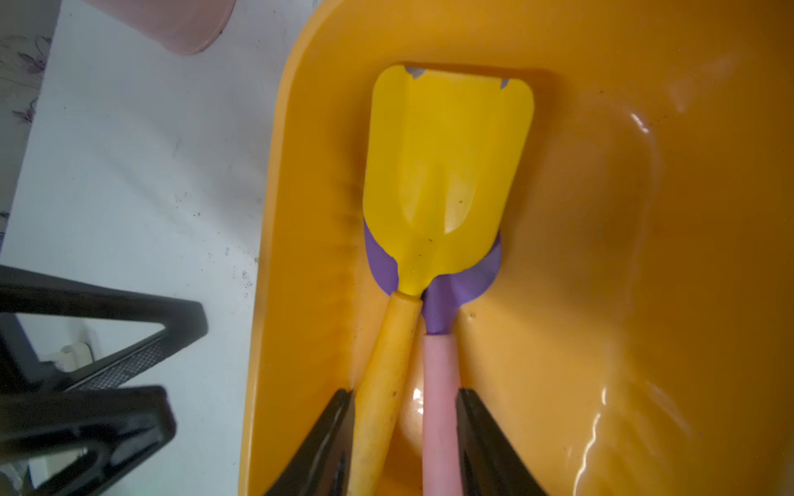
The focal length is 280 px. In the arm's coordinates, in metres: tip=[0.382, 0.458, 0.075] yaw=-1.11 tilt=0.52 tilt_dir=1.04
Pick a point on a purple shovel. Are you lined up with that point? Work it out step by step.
Purple shovel: at (453, 290)
Where the gripper would land: (424, 355)
Offset right in the picture ~ 0.012 m
Offset up in the picture ~ 0.030 m
Picture right, in the arm's axes = (cos(yaw), sin(yaw)) = (cos(-1.11), sin(-1.11)) = (0.445, -0.896)
Picture up, in the arm's axes = (-sin(yaw), cos(yaw)) = (0.896, 0.445)
Move = offset right * picture right + offset up * picture up = 0.012 * (0.445, -0.896) + 0.030 * (0.896, 0.445) = (0.032, 0.003) m
Target = tip + move = (0.382, 0.458) + (0.032, 0.003) = (0.414, 0.461) m
Length of the move = sqrt(0.032**2 + 0.003**2) = 0.032 m
Lined up (within 0.02 m)? 0.032 >= 0.02, so no
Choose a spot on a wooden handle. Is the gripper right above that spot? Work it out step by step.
Wooden handle: at (379, 393)
Where the gripper would land: (424, 355)
Offset right in the picture ~ -0.020 m
Offset up in the picture ~ -0.016 m
Picture right, in the arm's axes = (cos(yaw), sin(yaw)) = (cos(-1.11), sin(-1.11)) = (0.445, -0.896)
Picture up, in the arm's axes = (-sin(yaw), cos(yaw)) = (0.896, 0.445)
Move = offset right * picture right + offset up * picture up = -0.020 * (0.445, -0.896) + (-0.016) * (0.896, 0.445) = (-0.023, 0.011) m
Target = tip + move = (0.382, 0.458) + (-0.023, 0.011) = (0.359, 0.469) m
Length of the move = sqrt((-0.023)**2 + 0.011**2) = 0.025 m
Lined up (within 0.02 m)? 0.025 >= 0.02, so no
